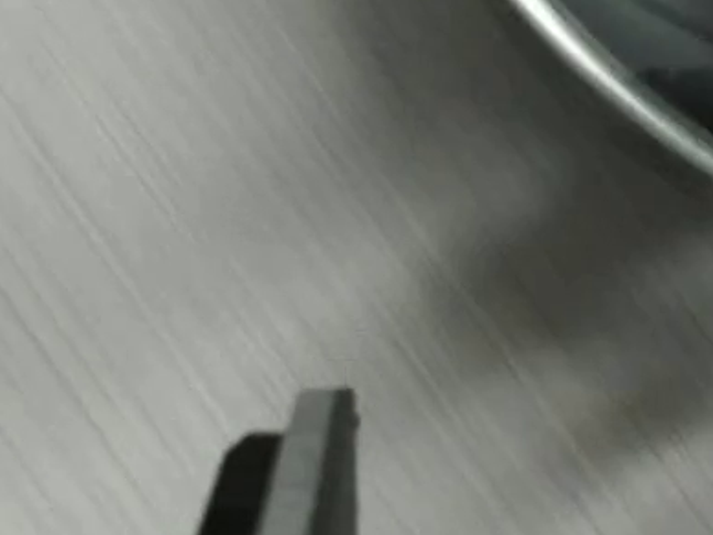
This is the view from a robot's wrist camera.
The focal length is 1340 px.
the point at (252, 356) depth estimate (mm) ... 326
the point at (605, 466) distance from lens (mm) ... 313
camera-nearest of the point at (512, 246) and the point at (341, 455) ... point at (341, 455)
